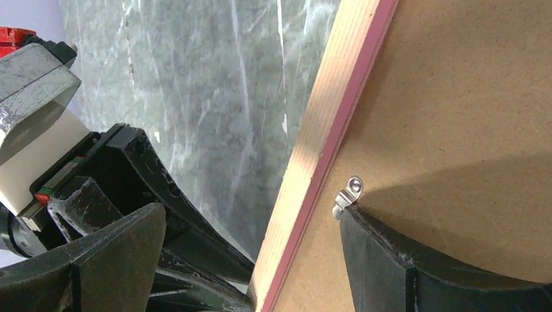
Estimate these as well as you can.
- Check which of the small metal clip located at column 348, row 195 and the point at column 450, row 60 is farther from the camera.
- The small metal clip located at column 348, row 195 is more distant.
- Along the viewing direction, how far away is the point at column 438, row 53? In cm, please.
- It's 11.5 centimeters away.
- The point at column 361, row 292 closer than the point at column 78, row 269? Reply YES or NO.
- NO
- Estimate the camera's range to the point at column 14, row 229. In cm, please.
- 19.8 centimeters from the camera.
